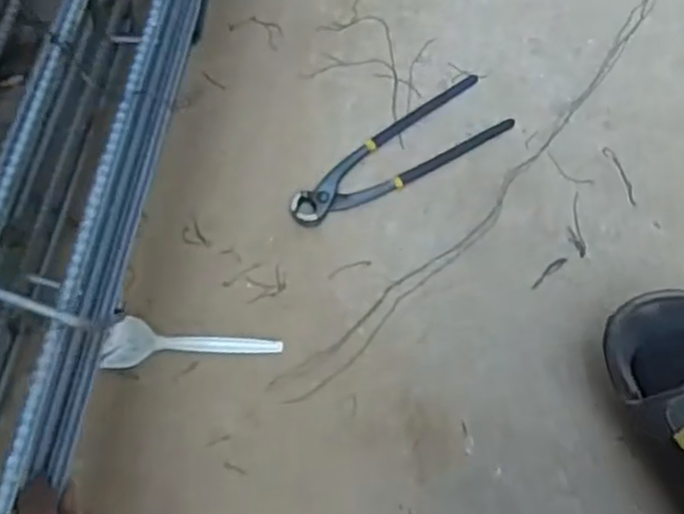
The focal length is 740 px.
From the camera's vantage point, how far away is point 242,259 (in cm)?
64.0

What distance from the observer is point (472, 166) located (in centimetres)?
65.6

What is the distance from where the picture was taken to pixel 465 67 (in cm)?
68.8

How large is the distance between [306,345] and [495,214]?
0.636 ft

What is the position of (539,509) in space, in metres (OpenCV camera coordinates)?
(0.150, 0.188, 0.581)

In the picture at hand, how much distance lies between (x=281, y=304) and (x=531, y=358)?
208mm

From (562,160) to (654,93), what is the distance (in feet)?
0.372

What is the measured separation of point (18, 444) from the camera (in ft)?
1.175

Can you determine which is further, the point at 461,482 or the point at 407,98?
the point at 407,98

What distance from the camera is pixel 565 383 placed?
1.973 feet

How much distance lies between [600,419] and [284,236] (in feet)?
0.966

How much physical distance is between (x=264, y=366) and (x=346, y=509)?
0.403ft

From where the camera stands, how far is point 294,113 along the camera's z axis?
67.0 cm

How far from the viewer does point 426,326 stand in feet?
2.018

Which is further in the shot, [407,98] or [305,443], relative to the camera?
[407,98]

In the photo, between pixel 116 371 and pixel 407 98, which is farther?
pixel 407 98

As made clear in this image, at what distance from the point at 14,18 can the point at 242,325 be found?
0.286 metres

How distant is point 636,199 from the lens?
64.6 cm

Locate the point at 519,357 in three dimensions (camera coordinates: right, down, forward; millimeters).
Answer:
(144, 79, 606)

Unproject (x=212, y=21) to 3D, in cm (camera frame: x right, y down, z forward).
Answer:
(-12.3, -22.4, 69.5)

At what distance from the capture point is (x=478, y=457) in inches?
23.33
